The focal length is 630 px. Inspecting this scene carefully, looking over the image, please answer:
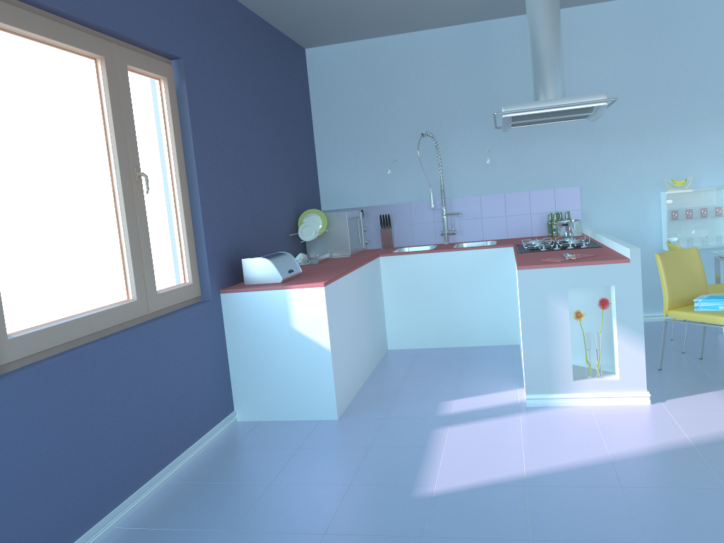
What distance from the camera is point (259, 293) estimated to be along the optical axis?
11.2 feet

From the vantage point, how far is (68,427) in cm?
223

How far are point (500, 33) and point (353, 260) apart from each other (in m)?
2.21

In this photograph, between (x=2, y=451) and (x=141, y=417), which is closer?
(x=2, y=451)

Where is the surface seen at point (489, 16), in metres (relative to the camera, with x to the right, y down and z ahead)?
(1.00, -1.99, 4.89)

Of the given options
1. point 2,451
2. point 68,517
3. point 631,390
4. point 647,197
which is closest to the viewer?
point 2,451

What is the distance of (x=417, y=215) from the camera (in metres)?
5.30

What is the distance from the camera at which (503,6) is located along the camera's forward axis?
4.65 metres

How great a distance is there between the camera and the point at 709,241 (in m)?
4.70

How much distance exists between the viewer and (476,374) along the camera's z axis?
4010mm

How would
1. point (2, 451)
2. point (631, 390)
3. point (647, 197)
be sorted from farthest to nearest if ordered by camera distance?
1. point (647, 197)
2. point (631, 390)
3. point (2, 451)

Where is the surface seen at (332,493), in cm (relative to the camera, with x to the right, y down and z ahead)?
(-12, 90, 254)

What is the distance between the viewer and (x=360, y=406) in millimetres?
3587

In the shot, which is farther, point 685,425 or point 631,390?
point 631,390

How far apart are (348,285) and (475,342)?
1.38 m

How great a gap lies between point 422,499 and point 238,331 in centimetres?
150

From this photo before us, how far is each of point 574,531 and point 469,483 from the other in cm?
50

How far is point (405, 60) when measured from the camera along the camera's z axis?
17.0 ft

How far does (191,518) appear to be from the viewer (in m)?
2.44

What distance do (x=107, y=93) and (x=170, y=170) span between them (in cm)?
59

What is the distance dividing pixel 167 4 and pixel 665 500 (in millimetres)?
3092

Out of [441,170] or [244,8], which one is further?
[441,170]

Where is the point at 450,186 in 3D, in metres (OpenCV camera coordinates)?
(0.73, -0.71, 5.23)
